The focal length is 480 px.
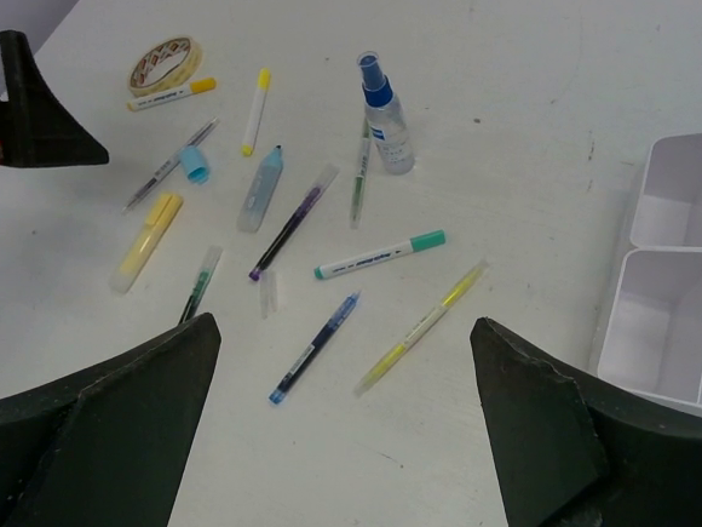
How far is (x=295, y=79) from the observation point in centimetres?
56.7

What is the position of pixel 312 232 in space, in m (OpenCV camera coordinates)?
(-0.037, -0.031, 0.467)

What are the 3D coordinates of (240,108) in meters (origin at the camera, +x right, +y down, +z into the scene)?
(-0.132, -0.185, 0.572)

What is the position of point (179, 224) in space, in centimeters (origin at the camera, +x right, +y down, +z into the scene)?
(-18.5, -4.2, 51.9)

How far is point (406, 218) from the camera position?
445mm

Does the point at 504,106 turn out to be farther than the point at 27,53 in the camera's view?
Yes

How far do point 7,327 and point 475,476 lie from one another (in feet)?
1.678

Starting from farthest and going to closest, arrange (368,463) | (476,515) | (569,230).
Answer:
(569,230)
(368,463)
(476,515)

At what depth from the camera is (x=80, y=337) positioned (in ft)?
1.615

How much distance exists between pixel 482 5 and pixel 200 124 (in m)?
0.357

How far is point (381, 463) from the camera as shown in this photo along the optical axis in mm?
359

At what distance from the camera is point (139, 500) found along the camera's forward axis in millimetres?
99

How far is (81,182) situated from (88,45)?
26.7 cm

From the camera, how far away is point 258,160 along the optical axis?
52.8 cm

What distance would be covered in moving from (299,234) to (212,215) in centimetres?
10.9

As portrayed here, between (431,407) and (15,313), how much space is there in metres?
0.471

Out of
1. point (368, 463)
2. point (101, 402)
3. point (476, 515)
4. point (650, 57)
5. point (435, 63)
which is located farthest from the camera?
point (435, 63)

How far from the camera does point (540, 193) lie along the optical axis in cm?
41.8

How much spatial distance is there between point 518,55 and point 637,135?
15.1 cm

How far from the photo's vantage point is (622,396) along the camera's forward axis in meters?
0.084

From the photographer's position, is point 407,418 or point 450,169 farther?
point 450,169

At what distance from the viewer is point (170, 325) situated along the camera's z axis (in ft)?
1.533
